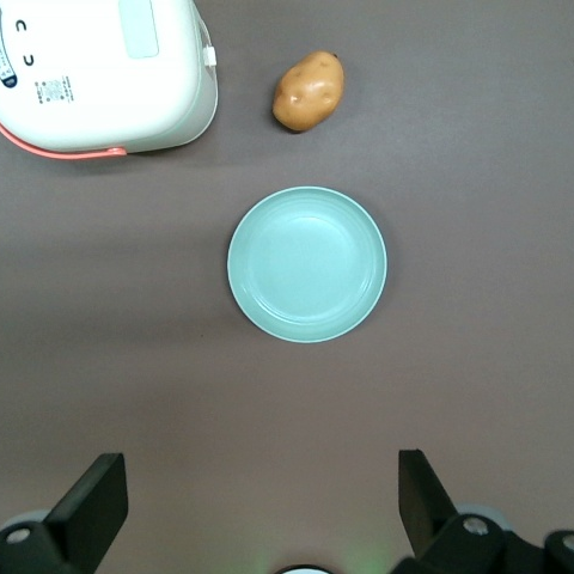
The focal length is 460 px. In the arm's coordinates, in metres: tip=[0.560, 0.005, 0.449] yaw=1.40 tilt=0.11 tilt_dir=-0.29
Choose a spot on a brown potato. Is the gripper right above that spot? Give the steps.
Brown potato: pixel (310, 90)
Going straight down, the gripper lands at: (293, 248)
Gap right in the picture ~ 0.024 m
Gap up in the picture ~ 0.180 m
Picture right, in the arm's axes = (cos(yaw), sin(yaw)) = (cos(1.40), sin(1.40)) = (0.170, 0.985)
Picture up, in the arm's axes = (-sin(yaw), cos(yaw)) = (-0.985, 0.170)
Move = gap right * picture right + gap up * picture up = 0.024 * (0.170, 0.985) + 0.180 * (-0.985, 0.170) = (-0.173, 0.054) m
New position = tip + move = (0.560, 0.005) + (-0.173, 0.054) = (0.387, 0.059) m
Length of the move = sqrt((-0.173)**2 + 0.054**2) = 0.181 m
Lined up (within 0.02 m)? 0.181 >= 0.02, so no
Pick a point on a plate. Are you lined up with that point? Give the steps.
Plate: pixel (307, 251)
Going straight down, the gripper lands at: (293, 248)
Gap right in the picture ~ 0.018 m
Gap up in the picture ~ -0.005 m
Picture right, in the arm's axes = (cos(yaw), sin(yaw)) = (cos(1.40), sin(1.40)) = (0.170, 0.985)
Picture up, in the arm's axes = (-sin(yaw), cos(yaw)) = (-0.985, 0.170)
Move = gap right * picture right + gap up * picture up = 0.018 * (0.170, 0.985) + (-0.005) * (-0.985, 0.170) = (0.008, 0.017) m
New position = tip + move = (0.560, 0.005) + (0.008, 0.017) = (0.568, 0.022) m
Length of the move = sqrt(0.008**2 + 0.017**2) = 0.019 m
Lined up (within 0.02 m)? 0.019 < 0.02, so yes
